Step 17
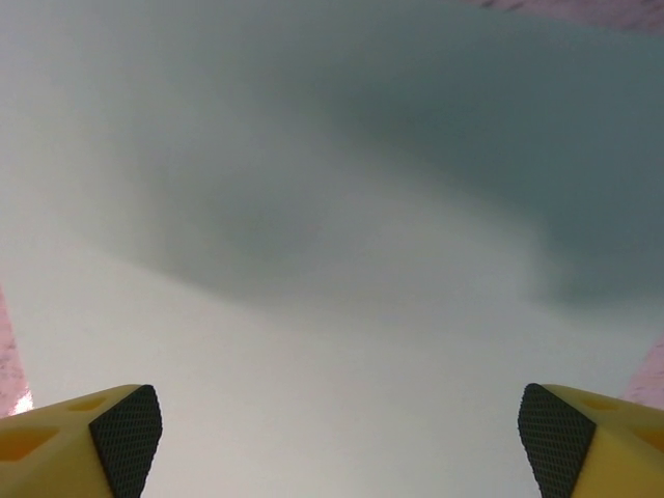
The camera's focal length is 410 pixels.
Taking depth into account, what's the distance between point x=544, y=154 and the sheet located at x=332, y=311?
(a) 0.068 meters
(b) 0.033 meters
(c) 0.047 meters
(a) 0.068 meters
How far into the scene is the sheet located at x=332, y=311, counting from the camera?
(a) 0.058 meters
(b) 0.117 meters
(b) 0.117 meters
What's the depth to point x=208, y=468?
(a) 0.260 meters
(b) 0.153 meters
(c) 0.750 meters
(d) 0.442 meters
(b) 0.153 meters
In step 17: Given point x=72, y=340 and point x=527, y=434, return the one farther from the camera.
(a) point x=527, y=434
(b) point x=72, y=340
(b) point x=72, y=340
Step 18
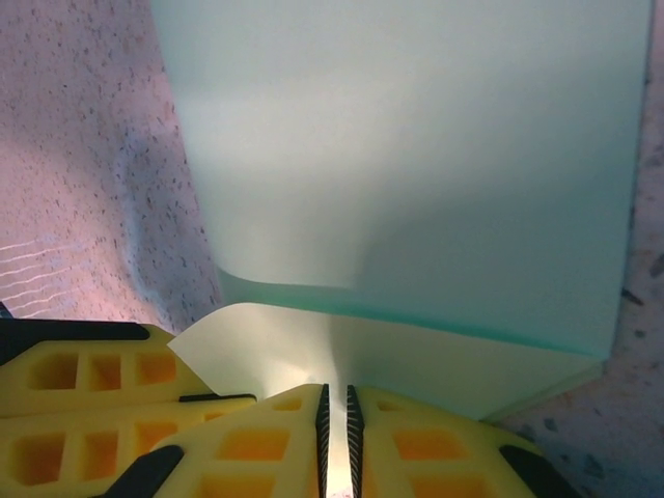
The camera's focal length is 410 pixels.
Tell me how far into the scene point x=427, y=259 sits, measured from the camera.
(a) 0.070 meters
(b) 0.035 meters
(a) 0.070 meters
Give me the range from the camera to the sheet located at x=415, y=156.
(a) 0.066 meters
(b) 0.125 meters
(a) 0.066 meters
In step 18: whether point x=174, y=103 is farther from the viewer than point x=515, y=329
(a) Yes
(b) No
(a) Yes
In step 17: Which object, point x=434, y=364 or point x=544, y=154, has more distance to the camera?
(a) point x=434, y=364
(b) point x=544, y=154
(a) point x=434, y=364
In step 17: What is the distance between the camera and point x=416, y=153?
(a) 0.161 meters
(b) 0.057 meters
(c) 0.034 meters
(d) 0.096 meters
(d) 0.096 meters
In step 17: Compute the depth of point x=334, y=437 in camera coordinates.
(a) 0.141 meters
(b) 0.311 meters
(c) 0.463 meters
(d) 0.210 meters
(a) 0.141 meters
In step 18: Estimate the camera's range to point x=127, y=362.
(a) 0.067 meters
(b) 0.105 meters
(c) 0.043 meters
(b) 0.105 meters
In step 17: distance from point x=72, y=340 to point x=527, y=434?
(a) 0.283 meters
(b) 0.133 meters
(b) 0.133 meters
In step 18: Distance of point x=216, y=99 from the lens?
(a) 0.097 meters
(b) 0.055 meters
(a) 0.097 meters
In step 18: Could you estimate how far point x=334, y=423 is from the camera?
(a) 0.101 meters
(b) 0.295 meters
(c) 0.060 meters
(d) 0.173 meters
(a) 0.101 meters
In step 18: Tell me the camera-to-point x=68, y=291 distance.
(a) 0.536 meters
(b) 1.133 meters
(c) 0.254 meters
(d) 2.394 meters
(c) 0.254 meters
